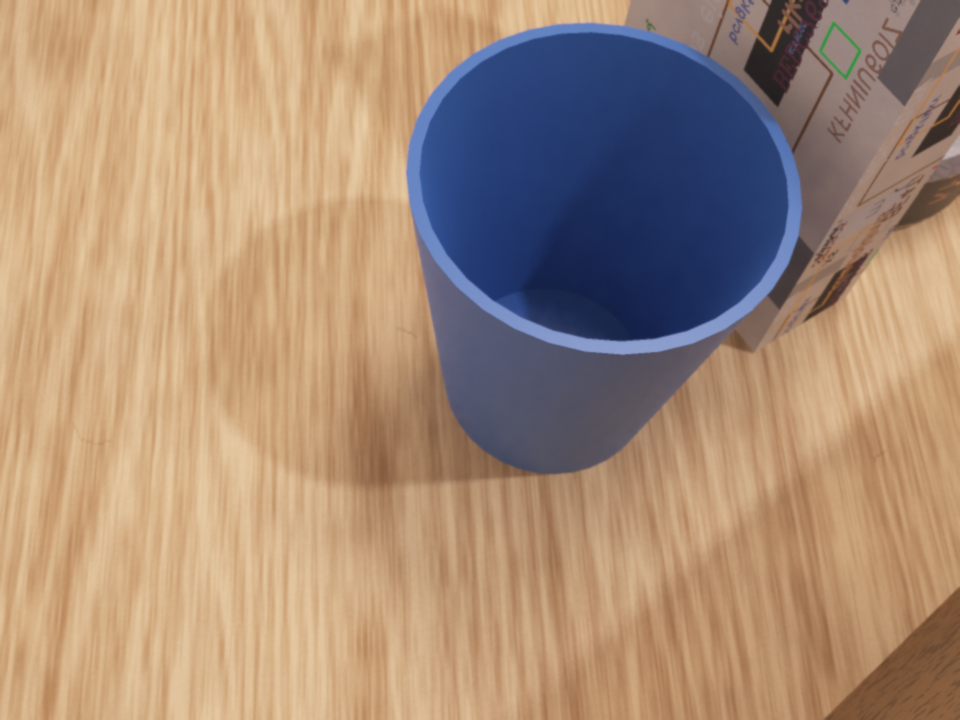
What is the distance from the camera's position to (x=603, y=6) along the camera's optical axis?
434mm

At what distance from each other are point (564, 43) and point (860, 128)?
73 mm

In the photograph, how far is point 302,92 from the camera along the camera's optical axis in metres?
0.407

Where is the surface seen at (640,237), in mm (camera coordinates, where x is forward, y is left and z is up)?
(343, -45, 35)

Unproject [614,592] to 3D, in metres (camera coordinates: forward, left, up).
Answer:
(0.338, -0.037, -0.065)

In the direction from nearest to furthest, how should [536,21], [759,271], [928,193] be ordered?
1. [759,271]
2. [928,193]
3. [536,21]

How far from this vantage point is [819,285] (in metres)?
0.353

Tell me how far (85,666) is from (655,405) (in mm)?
164

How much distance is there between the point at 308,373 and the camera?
0.361 m

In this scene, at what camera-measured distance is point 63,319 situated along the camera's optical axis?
0.363 meters

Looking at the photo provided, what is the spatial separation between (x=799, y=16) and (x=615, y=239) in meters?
0.088

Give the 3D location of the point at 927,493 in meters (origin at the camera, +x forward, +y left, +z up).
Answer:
(0.359, -0.132, -0.039)

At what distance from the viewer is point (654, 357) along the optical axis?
0.258 meters

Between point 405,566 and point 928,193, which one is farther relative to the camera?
point 928,193

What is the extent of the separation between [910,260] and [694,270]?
10.7 cm

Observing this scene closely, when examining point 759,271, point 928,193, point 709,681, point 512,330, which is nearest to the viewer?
point 512,330

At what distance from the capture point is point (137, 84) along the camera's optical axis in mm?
403

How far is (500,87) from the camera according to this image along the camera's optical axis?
0.297m

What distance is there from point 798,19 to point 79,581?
23.4cm

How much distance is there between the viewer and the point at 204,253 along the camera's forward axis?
0.377 metres

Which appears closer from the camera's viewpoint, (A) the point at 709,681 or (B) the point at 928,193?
(A) the point at 709,681

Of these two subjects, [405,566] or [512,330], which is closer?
[512,330]
